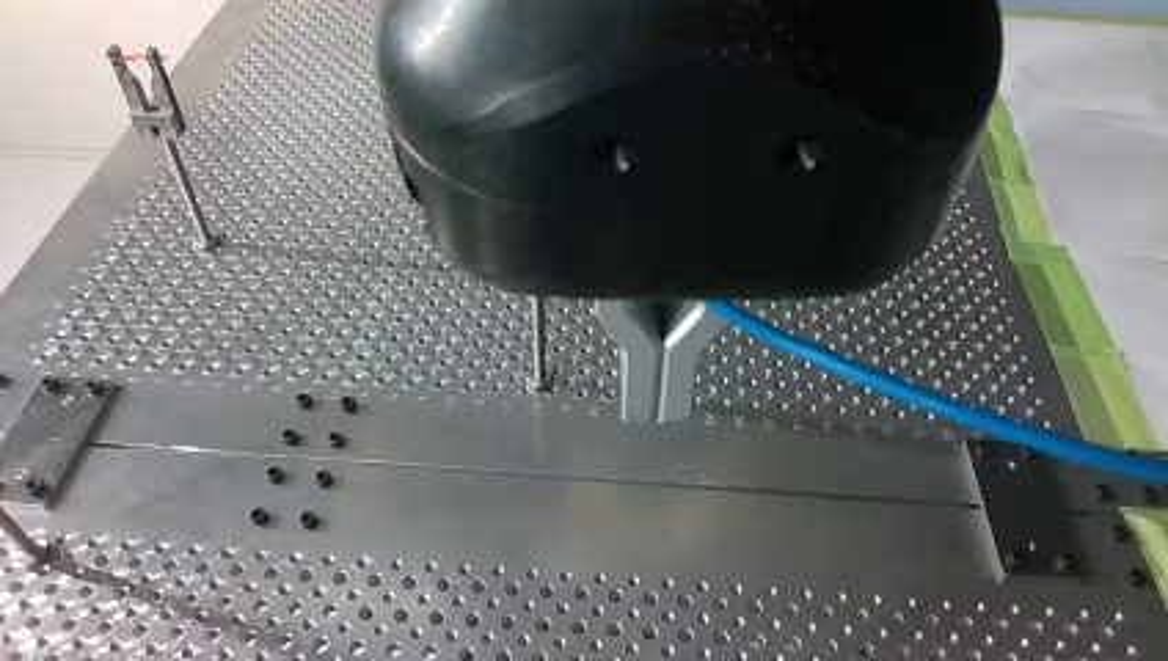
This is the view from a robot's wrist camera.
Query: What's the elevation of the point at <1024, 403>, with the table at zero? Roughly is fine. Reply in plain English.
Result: Its height is 0 cm.
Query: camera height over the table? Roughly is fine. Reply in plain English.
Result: The camera is at 45 cm.
